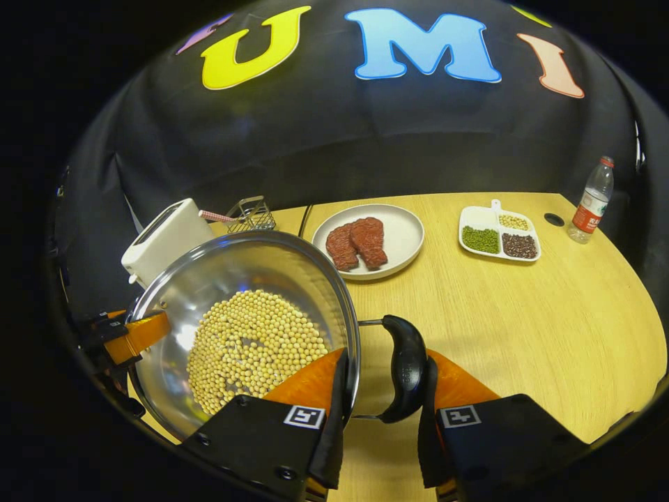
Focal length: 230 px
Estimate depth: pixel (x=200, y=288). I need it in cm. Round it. 24 cm.
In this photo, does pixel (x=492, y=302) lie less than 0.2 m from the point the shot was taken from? No.
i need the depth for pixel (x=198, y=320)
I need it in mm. 235 mm.
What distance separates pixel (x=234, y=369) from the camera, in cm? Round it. 18 cm.
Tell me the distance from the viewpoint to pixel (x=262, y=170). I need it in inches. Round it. 22 in.
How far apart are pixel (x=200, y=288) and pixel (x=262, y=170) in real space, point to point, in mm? 434 mm.
